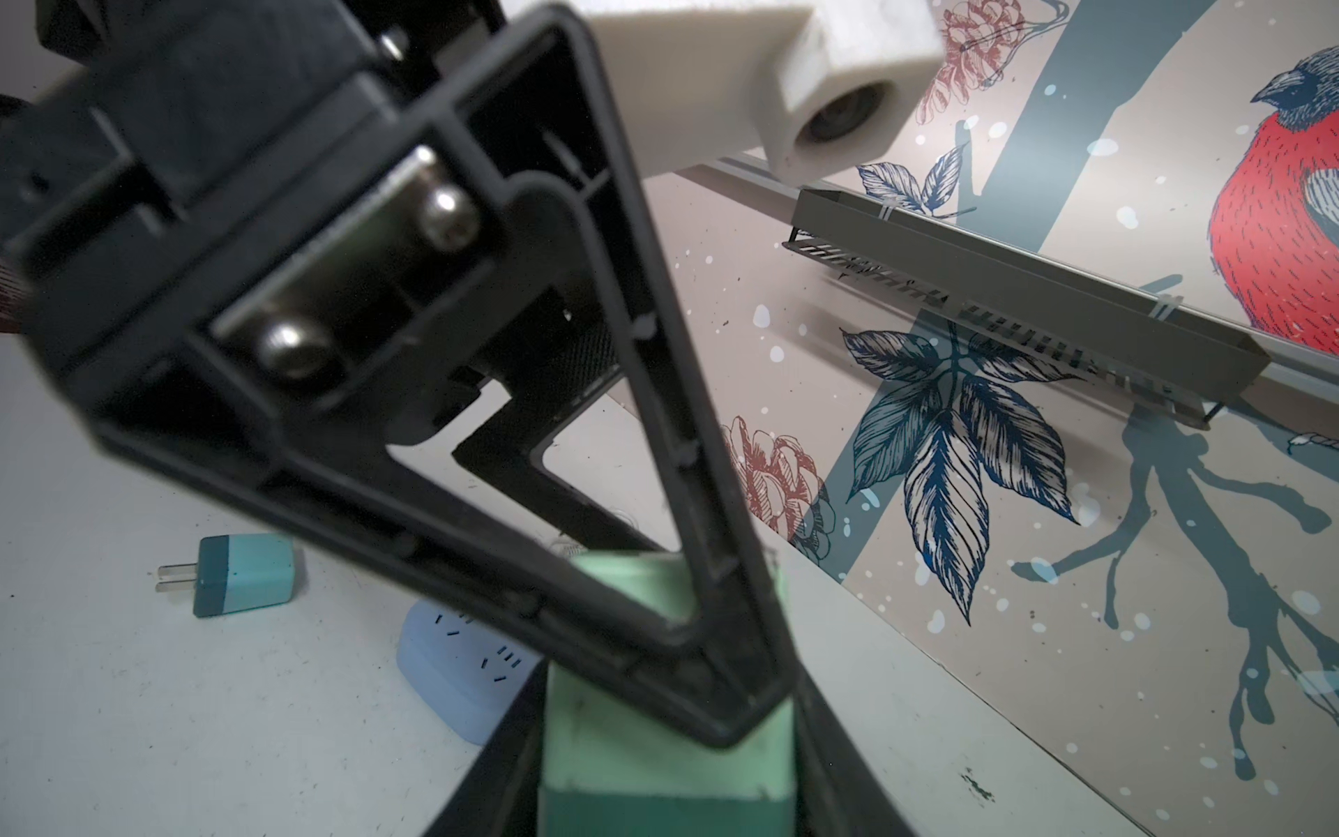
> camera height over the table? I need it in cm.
29.5
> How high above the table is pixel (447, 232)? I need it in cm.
28.4
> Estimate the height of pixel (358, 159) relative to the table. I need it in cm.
28.8
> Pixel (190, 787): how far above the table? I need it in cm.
0.0
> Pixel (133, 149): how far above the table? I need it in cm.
27.9
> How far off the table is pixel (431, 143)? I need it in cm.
29.2
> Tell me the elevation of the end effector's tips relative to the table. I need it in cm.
22.1
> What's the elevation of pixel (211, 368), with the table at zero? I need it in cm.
26.5
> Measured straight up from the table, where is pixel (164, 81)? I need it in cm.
28.6
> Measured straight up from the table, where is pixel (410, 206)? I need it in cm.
28.5
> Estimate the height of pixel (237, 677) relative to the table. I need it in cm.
0.0
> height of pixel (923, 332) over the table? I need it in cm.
31.2
